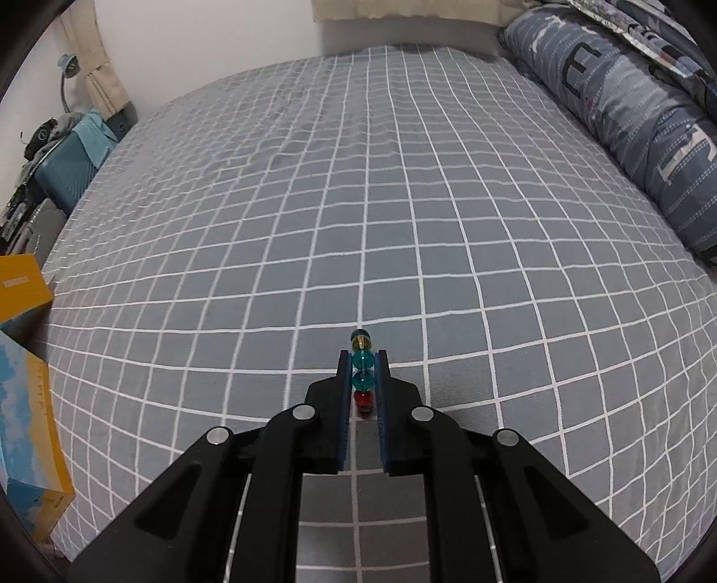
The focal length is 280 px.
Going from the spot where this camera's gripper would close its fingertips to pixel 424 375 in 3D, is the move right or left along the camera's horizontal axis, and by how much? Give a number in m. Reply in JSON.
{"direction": "right", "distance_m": 0.039}

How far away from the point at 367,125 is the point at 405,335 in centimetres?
38.9

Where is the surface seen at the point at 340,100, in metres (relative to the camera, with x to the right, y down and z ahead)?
(-0.056, -0.419, 0.495)

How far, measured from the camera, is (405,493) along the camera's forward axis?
0.454 feet

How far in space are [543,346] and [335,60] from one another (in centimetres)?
87.4

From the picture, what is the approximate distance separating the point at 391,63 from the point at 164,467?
90.2 centimetres

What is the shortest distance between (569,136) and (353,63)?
59.7 centimetres

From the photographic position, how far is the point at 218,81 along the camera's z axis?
63.7cm

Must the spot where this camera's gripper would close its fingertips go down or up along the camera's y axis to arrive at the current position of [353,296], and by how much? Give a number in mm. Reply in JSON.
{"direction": "up", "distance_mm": 33}

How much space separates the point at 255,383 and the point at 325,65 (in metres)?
0.84

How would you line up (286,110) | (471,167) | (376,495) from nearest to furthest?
(376,495)
(471,167)
(286,110)

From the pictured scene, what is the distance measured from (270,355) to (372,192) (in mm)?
214

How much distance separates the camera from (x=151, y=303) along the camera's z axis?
0.795ft

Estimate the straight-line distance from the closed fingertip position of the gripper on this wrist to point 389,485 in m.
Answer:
0.09

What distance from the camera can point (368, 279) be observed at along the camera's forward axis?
23.5 cm

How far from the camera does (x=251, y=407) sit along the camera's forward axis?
17.8 cm

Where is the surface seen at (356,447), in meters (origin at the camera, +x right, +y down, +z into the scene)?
(-0.006, 0.100, 0.158)

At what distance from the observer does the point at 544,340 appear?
0.18m

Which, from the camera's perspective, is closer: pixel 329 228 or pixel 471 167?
pixel 329 228

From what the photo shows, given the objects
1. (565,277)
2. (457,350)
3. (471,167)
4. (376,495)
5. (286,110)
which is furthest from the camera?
(286,110)

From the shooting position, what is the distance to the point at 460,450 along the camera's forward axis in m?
0.06

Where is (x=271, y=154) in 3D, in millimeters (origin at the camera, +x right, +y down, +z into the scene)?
(-154, -224, 391)

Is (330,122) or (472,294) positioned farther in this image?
(330,122)

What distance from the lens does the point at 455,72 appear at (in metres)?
0.52

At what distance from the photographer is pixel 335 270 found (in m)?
0.24

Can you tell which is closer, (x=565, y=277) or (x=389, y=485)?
(x=389, y=485)

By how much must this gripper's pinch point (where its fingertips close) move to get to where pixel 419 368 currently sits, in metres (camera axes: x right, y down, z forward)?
(0.036, 0.017, 0.057)
